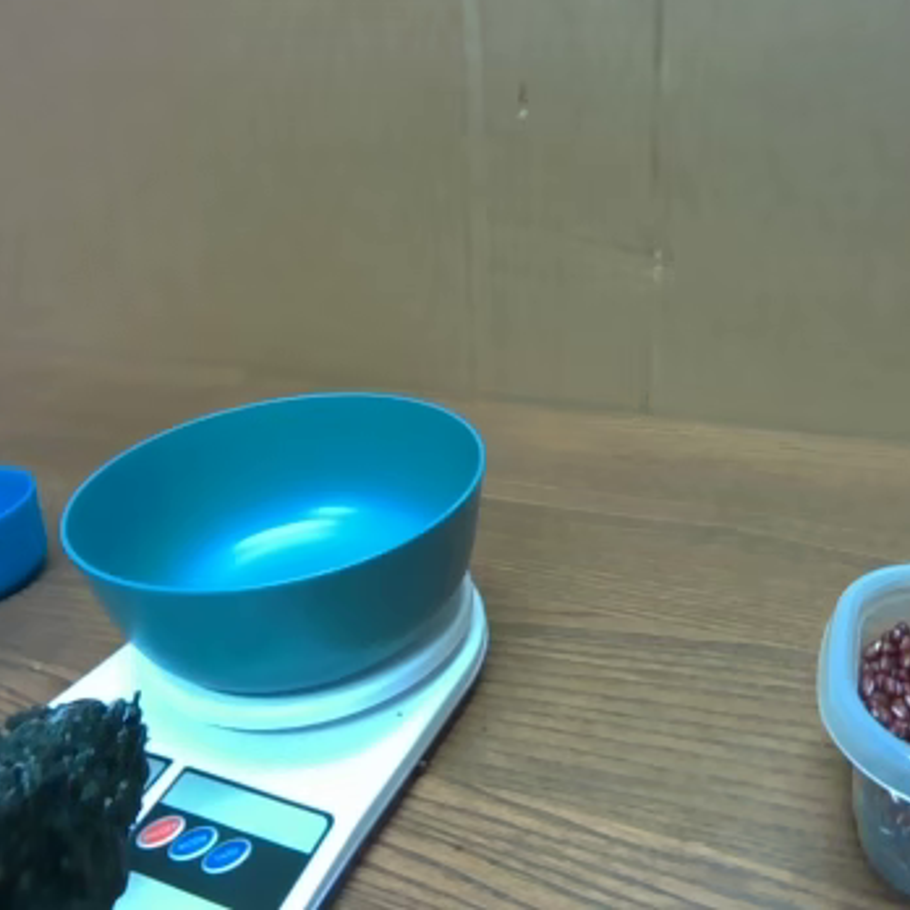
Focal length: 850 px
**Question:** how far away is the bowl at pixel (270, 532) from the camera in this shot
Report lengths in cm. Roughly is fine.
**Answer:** 42 centimeters

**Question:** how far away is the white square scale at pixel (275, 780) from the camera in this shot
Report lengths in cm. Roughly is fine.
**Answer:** 31 centimeters

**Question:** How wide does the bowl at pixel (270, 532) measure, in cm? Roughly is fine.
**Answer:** 14 centimeters

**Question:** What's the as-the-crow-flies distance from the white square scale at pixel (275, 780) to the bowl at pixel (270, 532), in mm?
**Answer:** 144 millimeters

